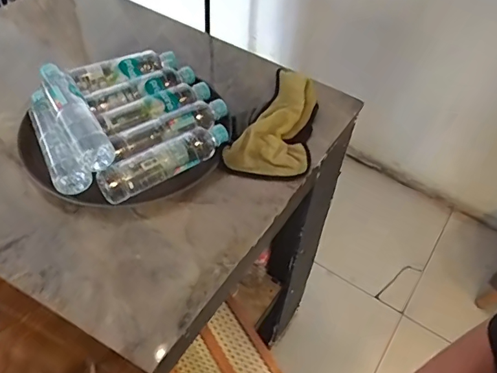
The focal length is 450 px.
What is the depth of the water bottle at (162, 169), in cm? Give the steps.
Edge pixels: (100, 191), (225, 129)
Actual size ≈ 22.1 cm
Size in the image = √((225 - 100)² + (191 - 129)²) = 140 px
Distance = focal length · actual size / size in the image = 450 · 22.1 / 140 = 71.0 cm
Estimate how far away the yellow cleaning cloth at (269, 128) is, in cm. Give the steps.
Edge pixels: (279, 68), (279, 179)
Actual size ≈ 19.8 cm
Size in the image = 179 - 68 = 111 px
Distance = focal length · actual size / size in the image = 450 · 19.8 / 111 = 80.3 cm
